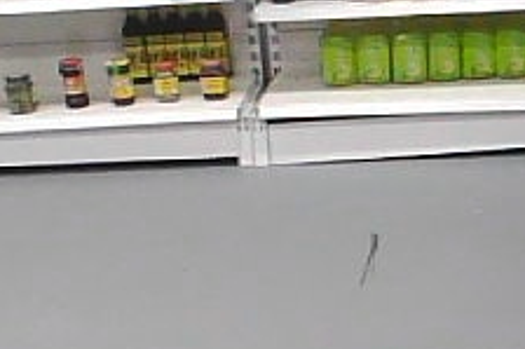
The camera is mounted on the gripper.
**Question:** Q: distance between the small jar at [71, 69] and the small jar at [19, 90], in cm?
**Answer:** 15.3 centimetres

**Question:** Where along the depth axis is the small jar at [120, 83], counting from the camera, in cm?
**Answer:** 324.9 centimetres

